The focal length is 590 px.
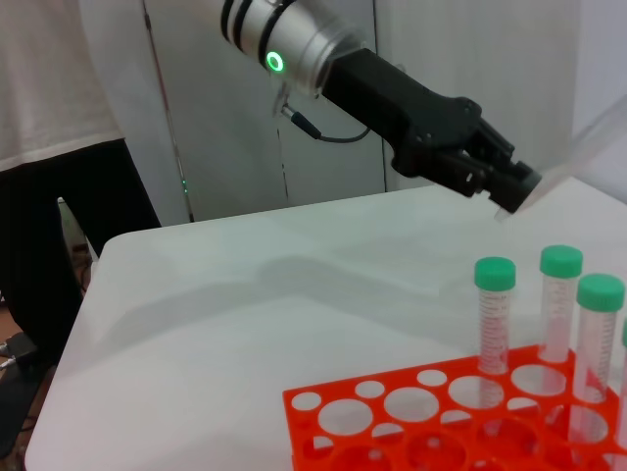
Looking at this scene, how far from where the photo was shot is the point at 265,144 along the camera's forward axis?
73.91 inches

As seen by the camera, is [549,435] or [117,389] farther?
[117,389]

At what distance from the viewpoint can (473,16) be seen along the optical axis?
1.062 metres

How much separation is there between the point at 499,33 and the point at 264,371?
75.8 cm

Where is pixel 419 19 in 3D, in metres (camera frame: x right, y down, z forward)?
(0.226, -0.494, 1.354)

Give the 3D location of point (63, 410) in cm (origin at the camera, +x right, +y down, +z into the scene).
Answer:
(-18.2, 12.2, 42.3)

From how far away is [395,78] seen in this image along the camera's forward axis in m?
0.428

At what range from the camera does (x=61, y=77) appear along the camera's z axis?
109.7 cm

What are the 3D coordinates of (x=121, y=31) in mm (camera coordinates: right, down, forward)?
(-541, -561, 1636)

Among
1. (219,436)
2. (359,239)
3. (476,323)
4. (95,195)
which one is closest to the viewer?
(219,436)

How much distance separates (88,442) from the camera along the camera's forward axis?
0.391 metres

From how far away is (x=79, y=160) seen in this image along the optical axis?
4.054ft

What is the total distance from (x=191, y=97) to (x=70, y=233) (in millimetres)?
782

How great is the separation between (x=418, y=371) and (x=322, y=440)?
0.220ft

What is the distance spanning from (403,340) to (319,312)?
0.083 meters

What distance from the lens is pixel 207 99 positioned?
5.811 feet

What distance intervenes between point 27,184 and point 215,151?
710 millimetres

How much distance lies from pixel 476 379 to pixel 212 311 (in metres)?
0.276

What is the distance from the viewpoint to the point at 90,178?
49.67 inches

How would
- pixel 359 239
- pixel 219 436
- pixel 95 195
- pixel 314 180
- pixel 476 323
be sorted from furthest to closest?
pixel 314 180 > pixel 95 195 > pixel 359 239 > pixel 476 323 > pixel 219 436

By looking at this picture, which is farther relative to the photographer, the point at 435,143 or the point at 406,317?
the point at 406,317

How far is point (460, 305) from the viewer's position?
512 mm

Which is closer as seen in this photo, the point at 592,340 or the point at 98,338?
the point at 592,340
